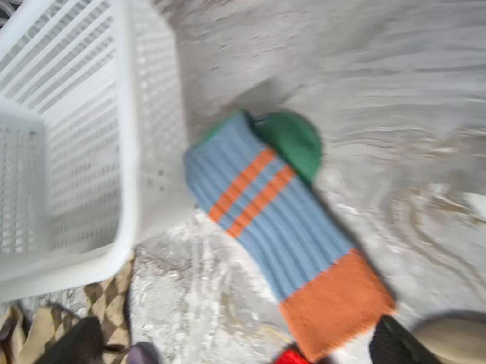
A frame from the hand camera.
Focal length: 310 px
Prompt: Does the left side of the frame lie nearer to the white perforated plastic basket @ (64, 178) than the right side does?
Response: yes

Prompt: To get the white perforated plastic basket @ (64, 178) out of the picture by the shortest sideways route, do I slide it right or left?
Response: left

